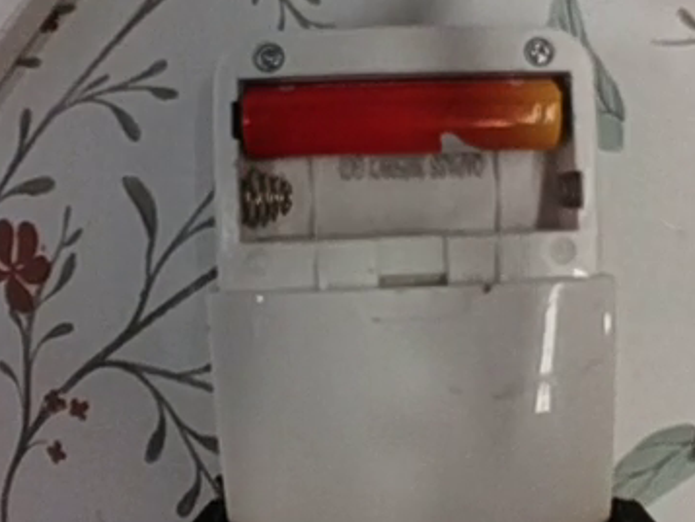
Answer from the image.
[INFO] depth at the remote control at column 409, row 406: 3 inches
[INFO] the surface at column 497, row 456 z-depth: 3 inches
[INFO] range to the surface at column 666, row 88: 4 inches
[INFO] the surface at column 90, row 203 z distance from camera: 4 inches
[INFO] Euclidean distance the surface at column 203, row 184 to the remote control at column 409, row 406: 2 inches
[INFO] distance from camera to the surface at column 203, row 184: 4 inches
